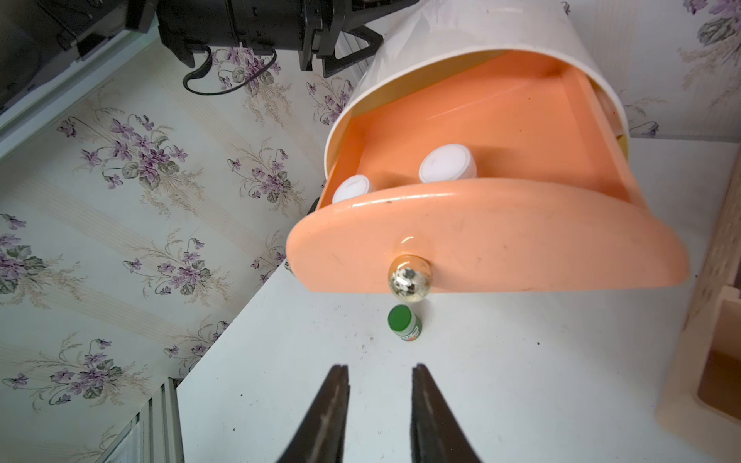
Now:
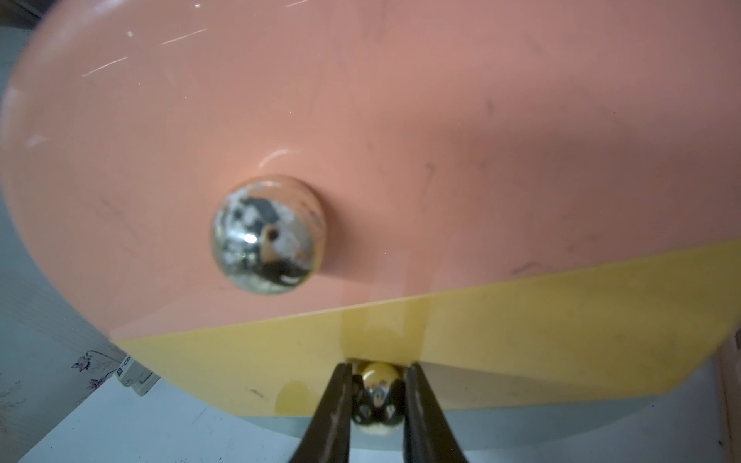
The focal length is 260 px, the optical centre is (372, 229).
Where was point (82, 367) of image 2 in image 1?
[255, 266]
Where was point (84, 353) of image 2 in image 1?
[255, 258]
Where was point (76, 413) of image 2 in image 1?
[261, 290]
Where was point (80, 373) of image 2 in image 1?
[255, 270]
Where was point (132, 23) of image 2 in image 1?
moved
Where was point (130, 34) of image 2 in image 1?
moved
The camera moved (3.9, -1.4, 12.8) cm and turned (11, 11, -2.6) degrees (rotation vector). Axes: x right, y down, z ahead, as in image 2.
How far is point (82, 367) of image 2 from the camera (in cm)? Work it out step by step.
Match in image 1: (255, 266)
Lens distortion: small, but non-square pixels can throw off triangulation
Estimated depth ≈ 36.6 cm
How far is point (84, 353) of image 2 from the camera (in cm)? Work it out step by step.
Match in image 1: (255, 258)
Lens distortion: small, but non-square pixels can throw off triangulation
Estimated depth ≈ 36.6 cm
